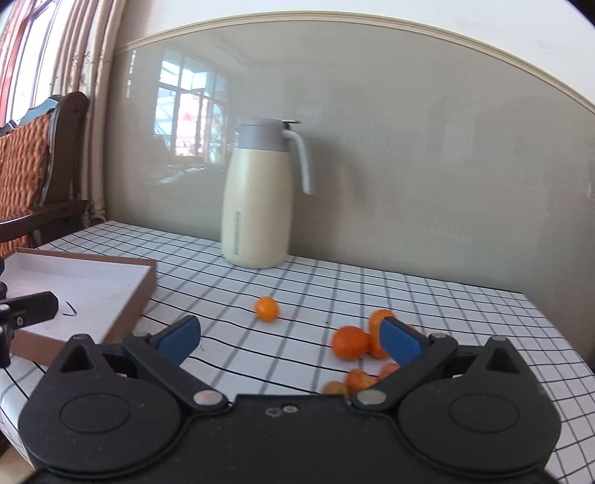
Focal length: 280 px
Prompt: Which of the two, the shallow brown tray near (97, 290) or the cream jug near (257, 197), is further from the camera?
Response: The cream jug.

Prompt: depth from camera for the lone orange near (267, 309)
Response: 35.2 centimetres.

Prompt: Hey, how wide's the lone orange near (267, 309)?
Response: 3.2 centimetres.

